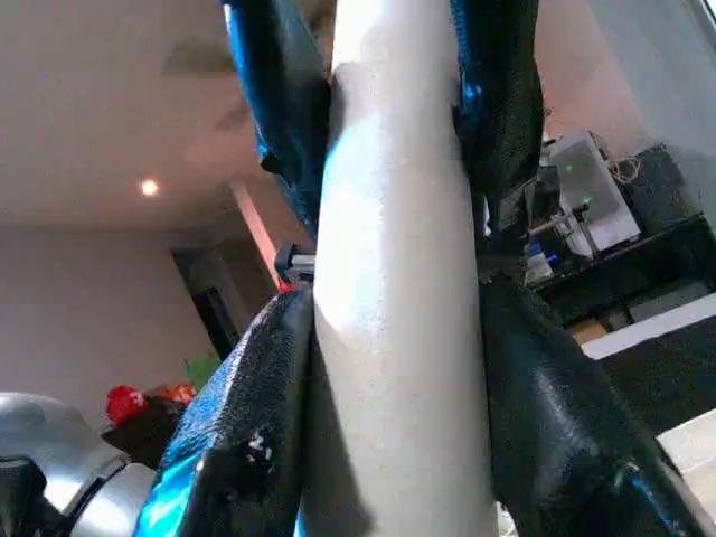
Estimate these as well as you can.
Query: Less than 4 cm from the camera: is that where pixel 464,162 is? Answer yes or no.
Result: no
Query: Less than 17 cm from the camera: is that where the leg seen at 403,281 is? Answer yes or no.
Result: yes
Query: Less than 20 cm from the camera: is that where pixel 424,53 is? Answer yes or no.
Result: yes
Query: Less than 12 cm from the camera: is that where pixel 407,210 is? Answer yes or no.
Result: yes
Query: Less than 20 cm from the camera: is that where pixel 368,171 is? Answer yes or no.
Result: yes
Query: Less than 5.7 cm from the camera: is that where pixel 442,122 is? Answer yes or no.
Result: no
